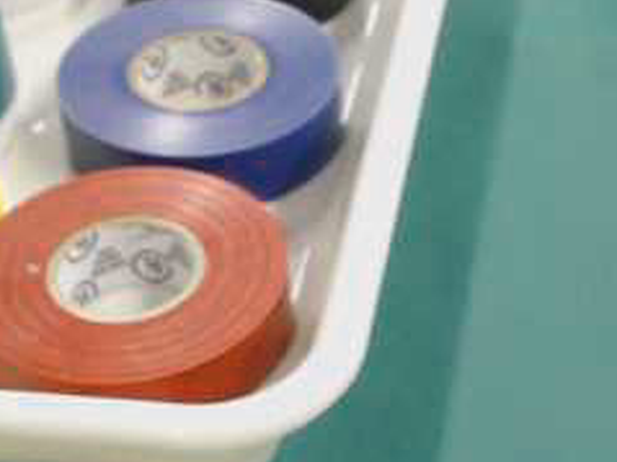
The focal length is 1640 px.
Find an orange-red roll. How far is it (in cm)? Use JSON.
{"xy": [135, 282], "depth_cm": 38.2}
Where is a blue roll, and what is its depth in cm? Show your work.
Position in the image: (215, 83)
Endpoints: (63, 69), (339, 108)
Apparent size = √((339 − 63)² + (108 − 69)²) = 279 px
Actual size ≈ 7.4 cm
Distance from the camera = focal length × actual size ÷ apparent size = 1640 × 7.4 ÷ 279 = 43.5 cm
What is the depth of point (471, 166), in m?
0.43
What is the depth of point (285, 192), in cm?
42.6
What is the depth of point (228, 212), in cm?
39.0
